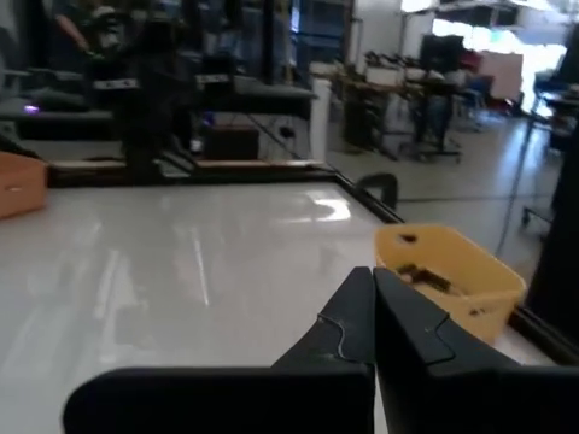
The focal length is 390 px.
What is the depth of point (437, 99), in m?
4.660
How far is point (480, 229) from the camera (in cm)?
284.0
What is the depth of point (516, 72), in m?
5.405
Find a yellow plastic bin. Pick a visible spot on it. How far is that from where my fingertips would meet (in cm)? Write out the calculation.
Where the fingertips would meet: at (369, 285), depth ≈ 10.9 cm
Yellow plastic bin: at (437, 259), depth ≈ 48.4 cm
Ahead = object depth − fingertip depth = 48.4 − 10.9 = 37.5 cm
Right of the fingertips ≈ 12.0 cm
Down from the fingertips ≈ 3.2 cm
Total distance = √(ahead² + right² + down²) = √(37.5² + 12.0² + 3.2²) = 39.5 cm
